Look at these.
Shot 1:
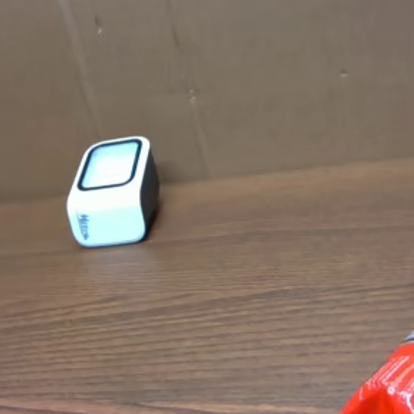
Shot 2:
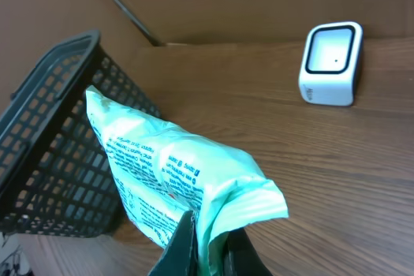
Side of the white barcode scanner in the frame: right.
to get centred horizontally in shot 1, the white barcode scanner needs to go right.
